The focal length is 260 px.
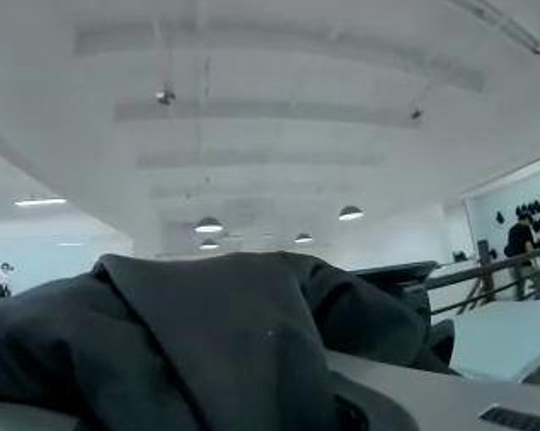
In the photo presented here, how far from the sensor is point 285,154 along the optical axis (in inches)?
203.90

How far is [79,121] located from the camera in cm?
237.2

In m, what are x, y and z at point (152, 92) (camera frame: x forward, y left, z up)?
(2.952, 1.501, 1.629)

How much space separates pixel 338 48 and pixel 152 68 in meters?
2.16

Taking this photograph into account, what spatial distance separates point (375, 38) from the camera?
2587 mm

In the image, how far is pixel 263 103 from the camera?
3.69m

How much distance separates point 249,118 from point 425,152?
3.53 meters

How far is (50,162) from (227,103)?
8.179 ft

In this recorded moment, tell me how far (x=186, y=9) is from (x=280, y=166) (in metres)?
3.59

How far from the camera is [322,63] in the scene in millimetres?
3019

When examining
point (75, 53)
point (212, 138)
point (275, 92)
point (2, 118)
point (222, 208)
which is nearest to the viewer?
point (2, 118)

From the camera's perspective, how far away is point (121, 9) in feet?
5.71

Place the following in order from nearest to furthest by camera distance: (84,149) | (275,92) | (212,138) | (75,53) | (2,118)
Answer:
(2,118), (75,53), (84,149), (275,92), (212,138)

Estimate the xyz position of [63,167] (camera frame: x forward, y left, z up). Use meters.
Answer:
(2.149, 2.129, 0.513)

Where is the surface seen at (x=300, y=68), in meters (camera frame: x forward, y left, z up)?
(3.083, -0.432, 1.885)

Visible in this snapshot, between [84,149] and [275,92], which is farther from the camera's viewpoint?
[275,92]

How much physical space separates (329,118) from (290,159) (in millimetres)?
1349

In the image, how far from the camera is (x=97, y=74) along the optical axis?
7.820ft

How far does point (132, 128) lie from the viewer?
3.57 m

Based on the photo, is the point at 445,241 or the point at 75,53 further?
the point at 445,241

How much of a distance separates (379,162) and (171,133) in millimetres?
4508

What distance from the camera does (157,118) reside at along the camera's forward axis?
345.8 centimetres

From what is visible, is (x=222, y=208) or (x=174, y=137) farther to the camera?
(x=222, y=208)
